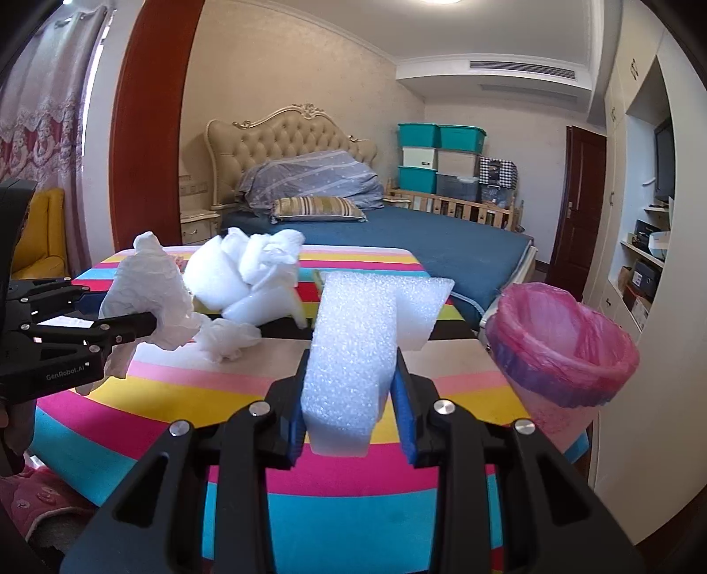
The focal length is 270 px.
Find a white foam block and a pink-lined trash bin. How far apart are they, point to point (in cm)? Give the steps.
White foam block: pixel (352, 357), depth ≈ 10.6 cm
Pink-lined trash bin: pixel (565, 357), depth ≈ 22.1 cm
Offset in the image plane ≈ 23.4 cm
Depth offset = 22.1 - 10.6 = 11.5 cm
Total distance = sqrt(offset in the image plane^2 + depth offset^2) = sqrt(23.4^2 + 11.5^2) = 26.1 cm
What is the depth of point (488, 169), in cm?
276.0
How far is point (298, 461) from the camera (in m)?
0.157
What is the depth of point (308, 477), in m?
0.146
